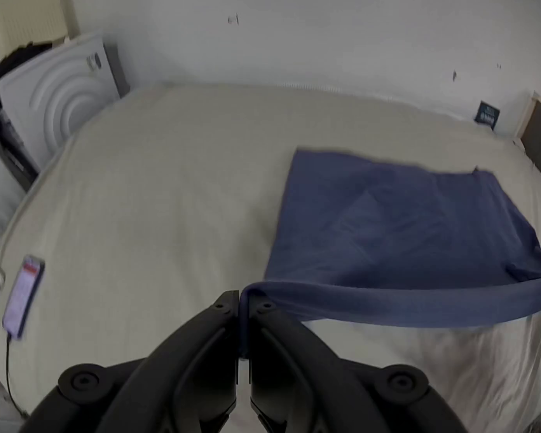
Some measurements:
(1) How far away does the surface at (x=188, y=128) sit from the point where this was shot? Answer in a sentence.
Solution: From the lens, the surface at (x=188, y=128) is about 44.8 centimetres away.
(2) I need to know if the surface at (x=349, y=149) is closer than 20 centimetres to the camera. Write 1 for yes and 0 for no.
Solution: 0
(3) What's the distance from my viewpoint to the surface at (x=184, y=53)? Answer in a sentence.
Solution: Along the camera's viewing axis, the surface at (x=184, y=53) is 78.9 centimetres out.
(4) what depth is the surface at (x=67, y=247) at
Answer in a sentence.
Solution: The depth of the surface at (x=67, y=247) is 25.7 centimetres.
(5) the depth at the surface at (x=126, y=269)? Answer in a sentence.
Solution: The camera sees the surface at (x=126, y=269) at a depth of 25.5 centimetres.
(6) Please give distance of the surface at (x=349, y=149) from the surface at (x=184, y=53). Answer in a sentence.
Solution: The distance of the surface at (x=349, y=149) from the surface at (x=184, y=53) is about 91.0 centimetres.
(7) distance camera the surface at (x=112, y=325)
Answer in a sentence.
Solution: From the viewpoint of this photo, the surface at (x=112, y=325) is 21.1 centimetres away.
